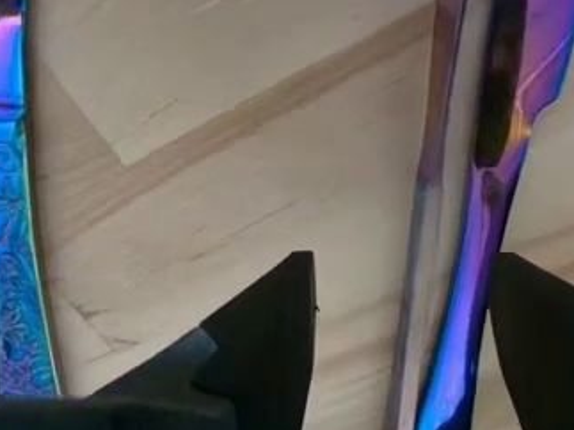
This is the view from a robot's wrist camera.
**Question:** Camera distance of the spot at pixel (441, 43), in centimeters?
**Answer:** approx. 12.2 centimeters

**Question:** Tell me how far it is between the spot at pixel (478, 102) and the spot at pixel (441, 43). Report lengths in centimeters.
**Answer:** approx. 1.6 centimeters

**Question:** Can you tell how far the spot at pixel (509, 9) is from the camera, in centimeters?
**Answer:** approx. 11.6 centimeters

**Question:** Does the gap between the lens and the spot at pixel (478, 102) exceed 30 centimeters? Answer yes or no.
**Answer:** no

**Question:** For this image, determine the depth of the spot at pixel (203, 256). Report lengths in centimeters.
**Answer:** approx. 14.8 centimeters

**Question:** Depth to the spot at pixel (86, 310), please. Report lengths in centimeters.
**Answer:** approx. 15.6 centimeters

**Question:** Distance of the spot at pixel (365, 182) from the lens, in centimeters?
**Answer:** approx. 13.9 centimeters

